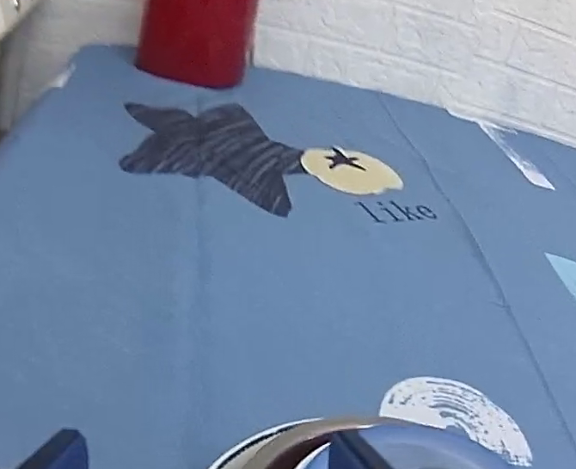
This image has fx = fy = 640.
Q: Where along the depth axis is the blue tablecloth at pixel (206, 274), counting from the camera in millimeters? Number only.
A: 441
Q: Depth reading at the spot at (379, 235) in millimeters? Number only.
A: 552
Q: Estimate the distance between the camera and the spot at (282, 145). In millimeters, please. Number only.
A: 659
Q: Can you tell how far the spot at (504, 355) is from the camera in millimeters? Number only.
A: 453
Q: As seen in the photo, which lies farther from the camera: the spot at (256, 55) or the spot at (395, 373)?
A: spot at (256, 55)
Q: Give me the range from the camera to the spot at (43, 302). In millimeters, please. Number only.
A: 373
